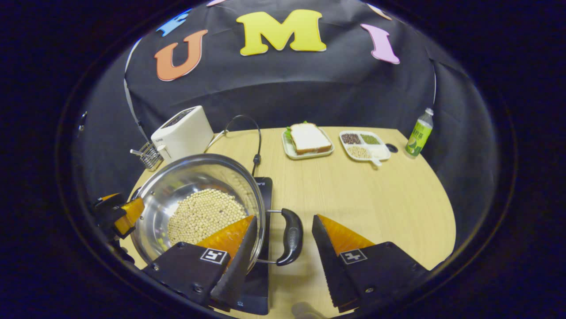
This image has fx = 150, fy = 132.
Give me the range from the camera to the surface at column 337, row 141. Use mm. Say it as you would aloud. four hundred sixty-three millimetres
Camera distance of the surface at column 383, row 119 (mm)? Say it as you would aloud. six hundred eight millimetres
between the surface at column 341, row 101 and the surface at column 249, row 64 which is further from camera the surface at column 341, row 101
Could you estimate how much farther the surface at column 392, row 133 is from the camera than the surface at column 163, row 149 (mm)? Say it as you would aloud. two hundred two millimetres
The surface at column 183, row 163 — depth (mm)? Say it as you would aloud. two hundred twenty-six millimetres
Please give distance of the surface at column 392, row 133 from the surface at column 183, row 163. Use mm. Say it as you would aloud. seven hundred forty-eight millimetres
